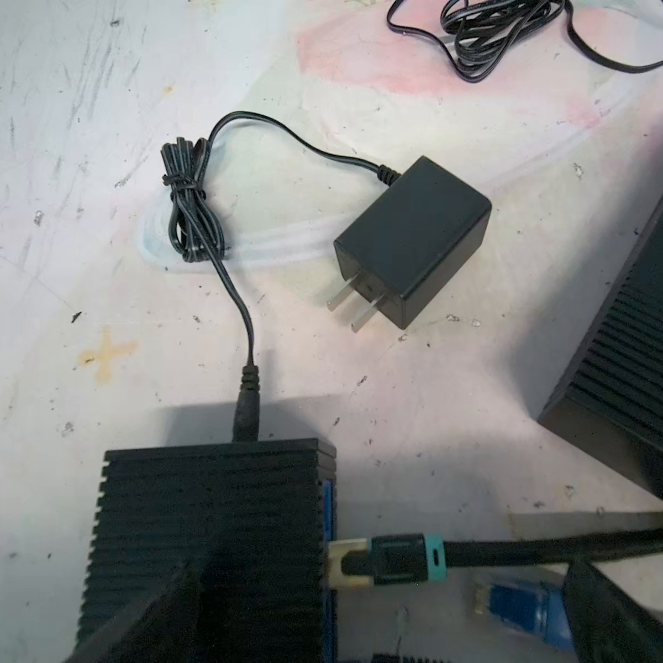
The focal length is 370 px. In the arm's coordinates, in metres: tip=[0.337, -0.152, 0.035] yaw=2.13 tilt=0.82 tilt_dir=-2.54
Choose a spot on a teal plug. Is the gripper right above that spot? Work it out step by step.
Teal plug: pixel (395, 559)
Going straight down, the gripper lands at: (375, 571)
Gap right in the picture ≈ 0.005 m
Gap up in the picture ≈ 0.003 m
Picture right, in the arm's axes = (cos(yaw), sin(yaw)) = (cos(2.13), sin(2.13)) = (-0.531, 0.848)
Picture up, in the arm's axes = (-sin(yaw), cos(yaw)) = (-0.848, -0.531)
Move = gap right × picture right + gap up × picture up = 0.005 × (-0.531, 0.848) + 0.003 × (-0.848, -0.531) = (-0.005, 0.003) m
New position = tip + move = (0.337, -0.152) + (-0.005, 0.003) = (0.332, -0.149) m
Length of the move = √((-0.005)² + 0.003²) = 0.006 m
Lined up (within 0.02 m)? 0.006 < 0.02, so yes
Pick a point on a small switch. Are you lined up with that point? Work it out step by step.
Small switch: pixel (211, 504)
Going straight down, the gripper lands at: (375, 571)
Gap right in the picture ≈ -0.047 m
Gap up in the picture ≈ 0.016 m
Picture right, in the arm's axes = (cos(yaw), sin(yaw)) = (cos(2.13), sin(2.13)) = (-0.531, 0.848)
Picture up, in the arm's axes = (-sin(yaw), cos(yaw)) = (-0.848, -0.531)
Move = gap right × picture right + gap up × picture up = -0.047 × (-0.531, 0.848) + 0.016 × (-0.848, -0.531) = (0.011, -0.048) m
New position = tip + move = (0.337, -0.152) + (0.011, -0.048) = (0.348, -0.200) m
Length of the move = √(0.011² + (-0.048)²) = 0.049 m
Lined up (within 0.02 m)? 0.049 ≥ 0.02, so no
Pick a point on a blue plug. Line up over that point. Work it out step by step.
Blue plug: pixel (509, 605)
Going straight down, the gripper lands at: (375, 571)
Gap right in the picture ≈ 0.039 m
Gap up in the picture ≈ -0.011 m
Picture right, in the arm's axes = (cos(yaw), sin(yaw)) = (cos(2.13), sin(2.13)) = (-0.531, 0.848)
Picture up, in the arm's axes = (-sin(yaw), cos(yaw)) = (-0.848, -0.531)
Move = gap right × picture right + gap up × picture up = 0.039 × (-0.531, 0.848) + (-0.011) × (-0.848, -0.531) = (-0.011, 0.039) m
New position = tip + move = (0.337, -0.152) + (-0.011, 0.039) = (0.326, -0.113) m
Length of the move = √((-0.011)² + 0.039²) = 0.041 m
Lined up before the move (within 0.02 m)? 0.041 ≥ 0.02, so no
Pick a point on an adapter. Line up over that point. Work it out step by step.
Adapter: pixel (412, 241)
Going straight down, the gripper lands at: (375, 571)
Gap right in the picture ≈ 0.013 m
Gap up in the picture ≈ 0.097 m
Picture right, in the arm's axes = (cos(yaw), sin(yaw)) = (cos(2.13), sin(2.13)) = (-0.531, 0.848)
Picture up, in the arm's axes = (-sin(yaw), cos(yaw)) = (-0.848, -0.531)
Move = gap right × picture right + gap up × picture up = 0.013 × (-0.531, 0.848) + 0.097 × (-0.848, -0.531) = (-0.089, -0.040) m
New position = tip + move = (0.337, -0.152) + (-0.089, -0.040) = (0.248, -0.192) m
Length of the move = √((-0.089)² + (-0.040)²) = 0.098 m
Lined up before the move (within 0.02 m)? 0.098 ≥ 0.02, so no
